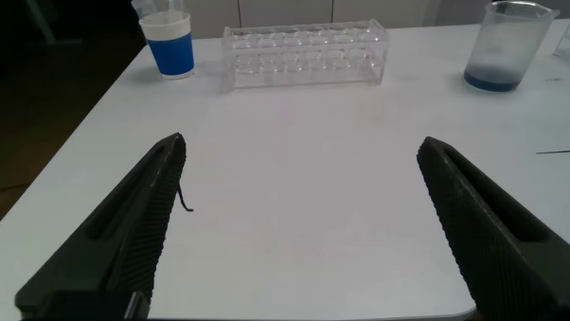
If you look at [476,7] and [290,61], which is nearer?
[290,61]

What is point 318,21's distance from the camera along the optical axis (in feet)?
4.355

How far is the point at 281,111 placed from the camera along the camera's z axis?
422 mm

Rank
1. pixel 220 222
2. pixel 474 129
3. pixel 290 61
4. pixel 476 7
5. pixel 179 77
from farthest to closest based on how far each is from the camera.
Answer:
pixel 476 7
pixel 179 77
pixel 290 61
pixel 474 129
pixel 220 222

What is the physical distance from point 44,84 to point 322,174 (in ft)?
8.646

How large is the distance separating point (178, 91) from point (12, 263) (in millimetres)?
304

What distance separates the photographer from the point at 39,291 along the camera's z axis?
0.194ft

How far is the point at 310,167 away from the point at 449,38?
0.470m

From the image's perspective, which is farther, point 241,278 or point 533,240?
point 241,278

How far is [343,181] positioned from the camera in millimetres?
318

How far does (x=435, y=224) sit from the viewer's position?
10.82 inches

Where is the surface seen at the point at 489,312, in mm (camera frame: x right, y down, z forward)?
(51, 38, 78)

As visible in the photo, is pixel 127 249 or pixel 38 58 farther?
pixel 38 58

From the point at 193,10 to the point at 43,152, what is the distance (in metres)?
1.141

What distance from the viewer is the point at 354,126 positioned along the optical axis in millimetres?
390

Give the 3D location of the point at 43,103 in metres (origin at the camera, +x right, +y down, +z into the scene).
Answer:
(-1.614, -0.379, 1.957)

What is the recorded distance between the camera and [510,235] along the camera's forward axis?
2.93 inches

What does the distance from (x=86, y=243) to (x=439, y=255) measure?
0.846ft

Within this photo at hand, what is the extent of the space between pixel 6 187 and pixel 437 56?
1825mm

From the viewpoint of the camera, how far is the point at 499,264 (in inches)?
2.97

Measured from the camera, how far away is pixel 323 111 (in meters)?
0.419

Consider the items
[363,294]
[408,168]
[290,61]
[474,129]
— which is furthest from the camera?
[290,61]

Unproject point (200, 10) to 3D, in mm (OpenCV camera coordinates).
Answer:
(-344, -608, 1216)
